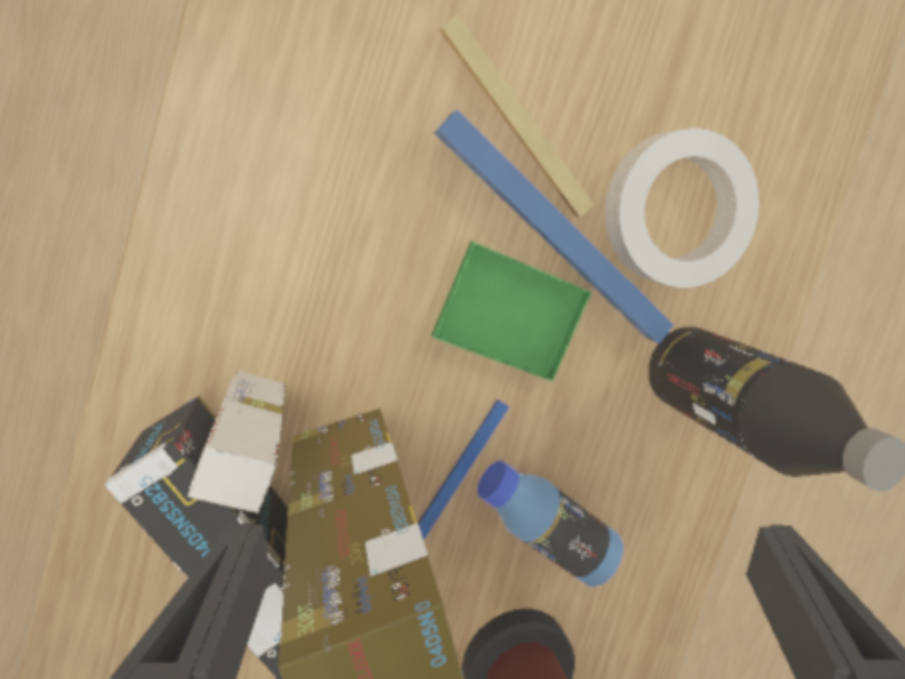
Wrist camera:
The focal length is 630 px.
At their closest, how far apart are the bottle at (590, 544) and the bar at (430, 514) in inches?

~0.4 in

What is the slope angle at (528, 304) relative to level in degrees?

~0°

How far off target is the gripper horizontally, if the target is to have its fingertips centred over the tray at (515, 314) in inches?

~4.1 in

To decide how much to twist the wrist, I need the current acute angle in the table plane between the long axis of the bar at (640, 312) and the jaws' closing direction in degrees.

~41°

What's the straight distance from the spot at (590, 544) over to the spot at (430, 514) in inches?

~4.6 in

